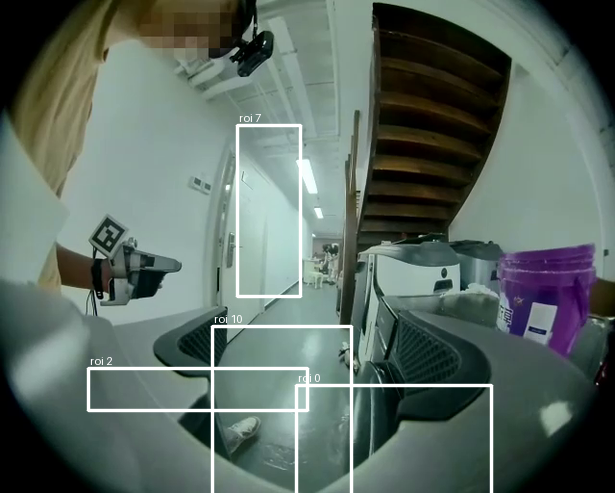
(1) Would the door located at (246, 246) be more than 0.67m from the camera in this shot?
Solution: yes
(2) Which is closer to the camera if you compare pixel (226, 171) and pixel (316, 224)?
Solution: pixel (226, 171)
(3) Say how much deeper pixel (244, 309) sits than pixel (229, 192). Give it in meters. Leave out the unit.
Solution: 0.29
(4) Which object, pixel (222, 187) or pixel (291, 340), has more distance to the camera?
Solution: pixel (291, 340)
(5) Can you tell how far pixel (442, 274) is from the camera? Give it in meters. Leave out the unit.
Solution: 0.58
